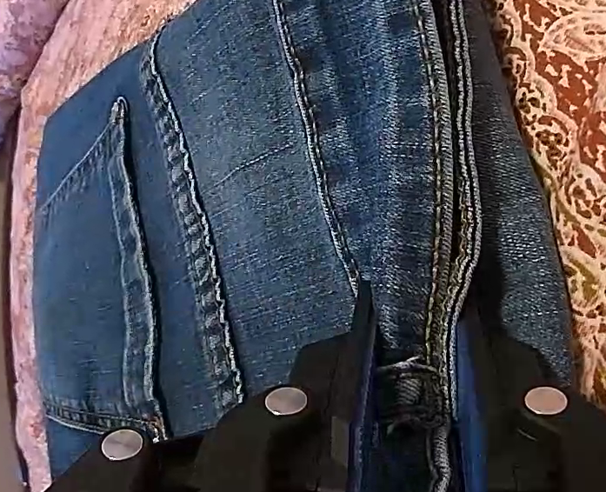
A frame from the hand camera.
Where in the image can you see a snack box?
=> No snack box visible
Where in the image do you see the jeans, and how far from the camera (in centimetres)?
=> (x=262, y=127), 14.4 centimetres
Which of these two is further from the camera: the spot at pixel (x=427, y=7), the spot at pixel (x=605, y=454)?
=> The spot at pixel (x=427, y=7)
